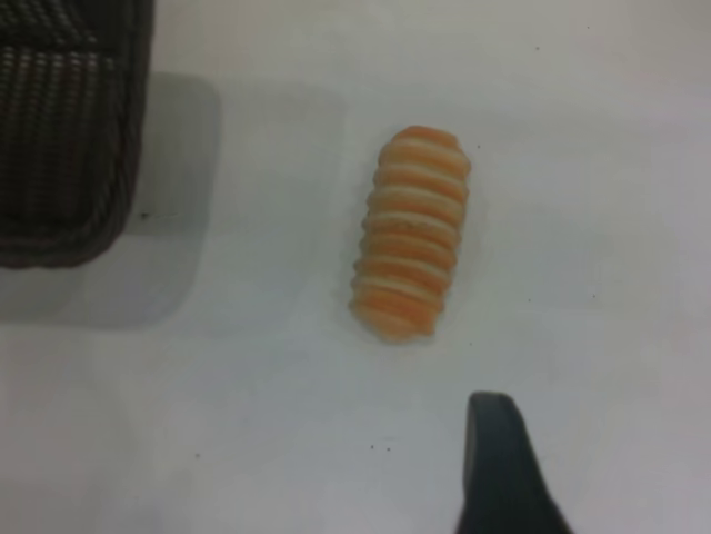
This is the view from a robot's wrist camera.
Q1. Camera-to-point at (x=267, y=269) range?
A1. 46.2 cm

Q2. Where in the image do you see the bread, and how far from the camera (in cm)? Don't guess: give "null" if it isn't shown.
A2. (x=410, y=247), 41.2 cm

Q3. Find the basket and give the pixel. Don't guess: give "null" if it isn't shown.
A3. (x=67, y=122)

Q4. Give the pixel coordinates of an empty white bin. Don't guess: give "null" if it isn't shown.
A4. null

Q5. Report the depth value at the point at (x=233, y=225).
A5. 47.7 cm

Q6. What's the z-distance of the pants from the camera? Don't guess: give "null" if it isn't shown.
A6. null

